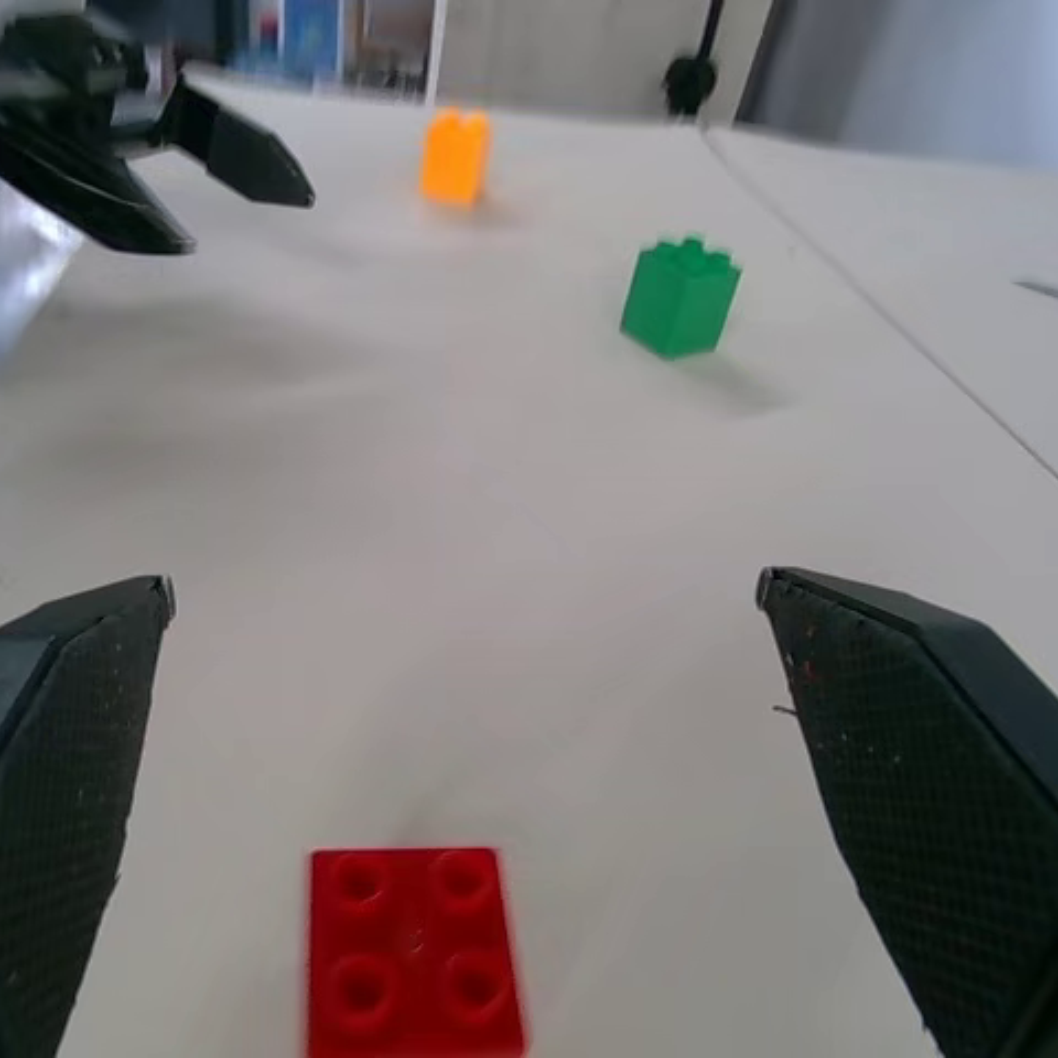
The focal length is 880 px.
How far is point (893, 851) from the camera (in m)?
0.076
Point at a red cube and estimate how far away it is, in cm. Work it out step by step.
Pixel: (408, 924)
Edges: (309, 953), (510, 953)
Apparent span = 510 - 309 = 201 px
Real span ≈ 2.9 cm
Depth = focal length · real span / apparent span = 880 · 2.9 / 201 = 12.7 cm
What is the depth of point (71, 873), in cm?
7.3
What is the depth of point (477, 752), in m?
0.195
